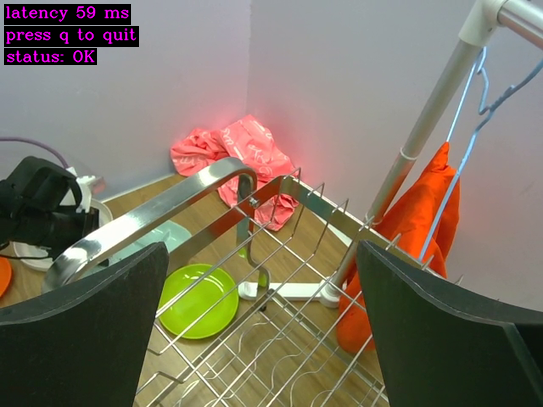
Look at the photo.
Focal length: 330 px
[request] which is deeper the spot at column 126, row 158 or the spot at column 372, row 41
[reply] The spot at column 126, row 158
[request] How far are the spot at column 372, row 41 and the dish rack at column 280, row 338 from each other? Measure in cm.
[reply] 54.6 cm
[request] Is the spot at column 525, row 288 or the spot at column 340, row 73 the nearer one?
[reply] The spot at column 525, row 288
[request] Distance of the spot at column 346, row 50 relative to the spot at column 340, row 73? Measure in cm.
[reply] 4.4 cm
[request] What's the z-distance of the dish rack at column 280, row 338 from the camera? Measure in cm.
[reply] 60.6 cm
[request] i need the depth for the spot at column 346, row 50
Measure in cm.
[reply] 61.0 cm
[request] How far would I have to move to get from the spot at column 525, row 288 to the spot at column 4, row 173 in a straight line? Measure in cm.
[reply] 94.9 cm
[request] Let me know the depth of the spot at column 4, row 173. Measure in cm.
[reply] 64.2 cm
